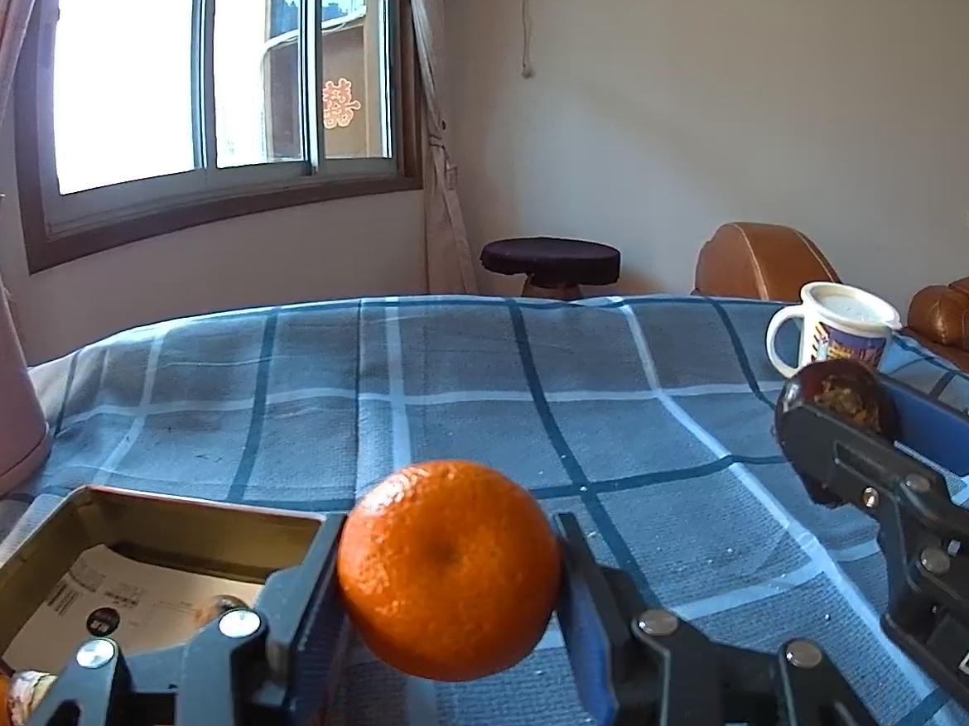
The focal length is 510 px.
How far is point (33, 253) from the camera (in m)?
0.77
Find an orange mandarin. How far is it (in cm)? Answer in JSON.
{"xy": [450, 569], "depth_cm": 8.7}
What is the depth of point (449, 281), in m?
2.41
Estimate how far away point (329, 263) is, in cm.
175.8
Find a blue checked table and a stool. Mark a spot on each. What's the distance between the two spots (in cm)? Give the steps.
Blue checked table: pixel (465, 395), depth ≈ 36.6 cm
Stool: pixel (551, 262), depth ≈ 192.5 cm
Gap in the image plane ≈ 66.2 cm
Depth gap = 192.5 - 36.6 = 155.9 cm
Distance = √(gap in the image plane² + depth gap²) = √(66.2² + 155.9²) = 169.4 cm
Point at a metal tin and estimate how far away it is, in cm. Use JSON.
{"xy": [200, 515], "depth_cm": 20.0}
